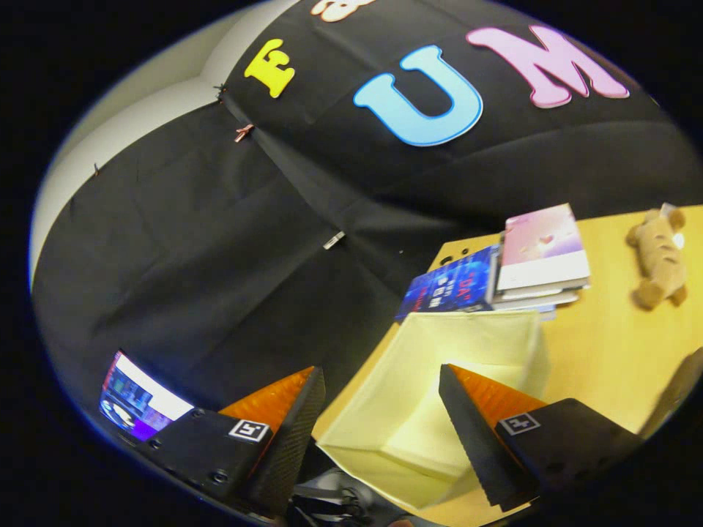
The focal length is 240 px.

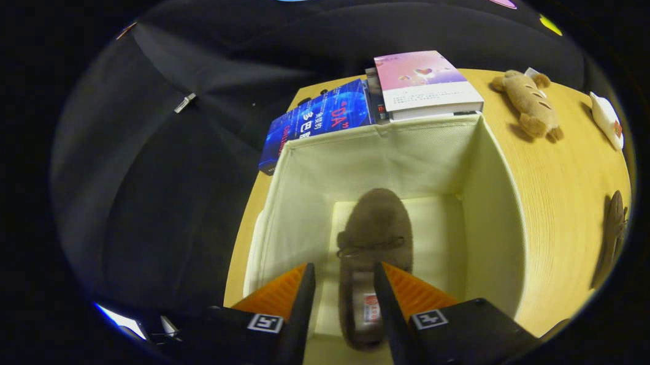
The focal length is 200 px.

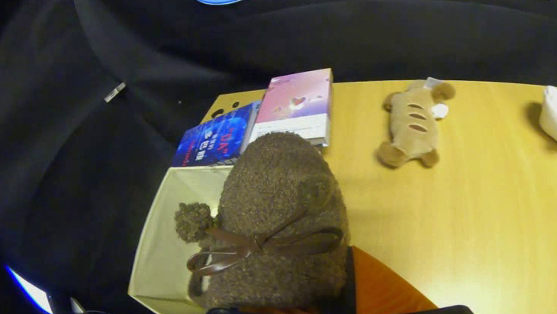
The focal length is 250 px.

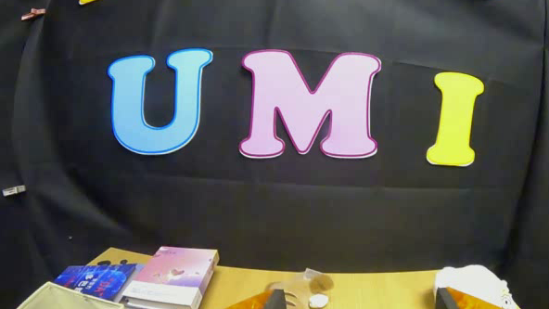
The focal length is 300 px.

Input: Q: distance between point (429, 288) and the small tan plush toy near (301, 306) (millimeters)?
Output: 319 mm.
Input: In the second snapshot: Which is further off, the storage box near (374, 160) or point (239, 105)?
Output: Point (239, 105).
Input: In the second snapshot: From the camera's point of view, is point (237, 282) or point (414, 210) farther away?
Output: Point (237, 282).
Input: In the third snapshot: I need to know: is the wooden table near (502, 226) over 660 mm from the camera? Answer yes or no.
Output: No.
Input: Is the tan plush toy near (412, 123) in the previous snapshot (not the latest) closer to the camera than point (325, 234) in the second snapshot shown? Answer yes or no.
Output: No.
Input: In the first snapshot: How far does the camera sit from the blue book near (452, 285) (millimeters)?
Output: 494 mm.
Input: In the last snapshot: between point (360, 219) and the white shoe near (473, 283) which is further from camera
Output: Point (360, 219).
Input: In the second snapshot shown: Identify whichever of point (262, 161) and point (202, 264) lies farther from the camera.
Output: Point (202, 264).
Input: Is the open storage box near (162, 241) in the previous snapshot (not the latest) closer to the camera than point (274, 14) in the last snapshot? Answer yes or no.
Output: Yes.
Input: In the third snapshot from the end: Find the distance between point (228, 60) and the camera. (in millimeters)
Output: 534 mm.
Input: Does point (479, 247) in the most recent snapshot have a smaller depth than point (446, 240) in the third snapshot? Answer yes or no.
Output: No.
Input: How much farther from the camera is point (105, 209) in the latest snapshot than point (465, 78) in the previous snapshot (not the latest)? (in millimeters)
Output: 336 mm.
